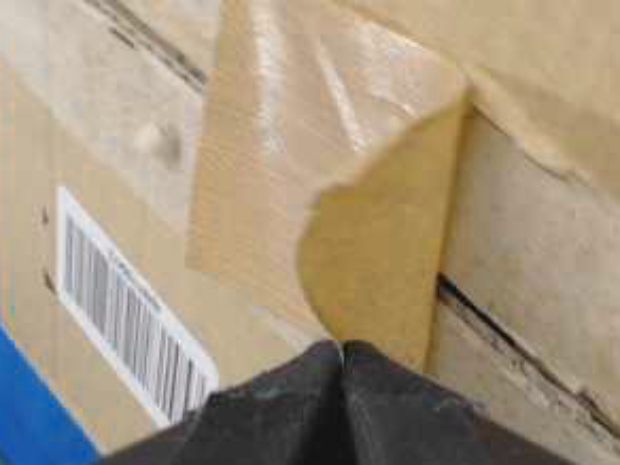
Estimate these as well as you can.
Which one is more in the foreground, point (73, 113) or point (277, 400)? Point (277, 400).
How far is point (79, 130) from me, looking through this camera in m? Approximately 0.206 m.
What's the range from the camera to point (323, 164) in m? Approximately 0.148 m.
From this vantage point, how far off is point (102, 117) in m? Approximately 0.199 m.
